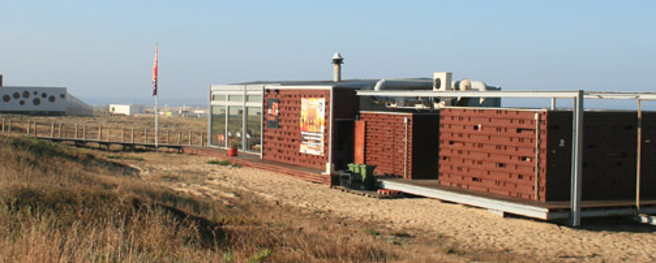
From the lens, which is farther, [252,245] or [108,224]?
[252,245]

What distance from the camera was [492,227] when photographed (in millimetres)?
17484

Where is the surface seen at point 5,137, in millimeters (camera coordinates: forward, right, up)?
(30016, -13073, -239)

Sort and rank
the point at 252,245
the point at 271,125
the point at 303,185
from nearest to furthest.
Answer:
the point at 252,245, the point at 303,185, the point at 271,125

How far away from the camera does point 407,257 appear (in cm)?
1157

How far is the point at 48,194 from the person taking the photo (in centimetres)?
1150

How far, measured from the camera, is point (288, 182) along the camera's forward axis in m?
25.2

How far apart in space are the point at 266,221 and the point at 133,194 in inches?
114

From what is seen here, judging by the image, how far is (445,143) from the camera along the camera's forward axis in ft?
66.3

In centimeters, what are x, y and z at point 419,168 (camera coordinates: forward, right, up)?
(2306, 283, -115)

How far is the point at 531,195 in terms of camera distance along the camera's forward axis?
58.3ft

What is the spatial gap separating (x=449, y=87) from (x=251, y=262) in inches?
672

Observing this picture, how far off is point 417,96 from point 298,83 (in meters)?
6.43

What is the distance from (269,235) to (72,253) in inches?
195

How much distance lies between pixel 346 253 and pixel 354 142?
15.4 meters

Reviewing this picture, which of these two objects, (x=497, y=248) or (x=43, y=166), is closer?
(x=497, y=248)

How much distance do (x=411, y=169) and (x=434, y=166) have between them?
0.90m

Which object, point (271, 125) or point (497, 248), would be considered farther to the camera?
point (271, 125)

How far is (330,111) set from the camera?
25.1 m

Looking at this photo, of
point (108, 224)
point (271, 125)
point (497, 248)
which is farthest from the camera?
point (271, 125)

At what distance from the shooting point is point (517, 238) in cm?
1622

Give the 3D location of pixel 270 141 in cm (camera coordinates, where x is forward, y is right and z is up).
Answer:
(2970, -230, -39)

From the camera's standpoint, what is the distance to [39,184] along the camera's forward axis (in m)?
12.7
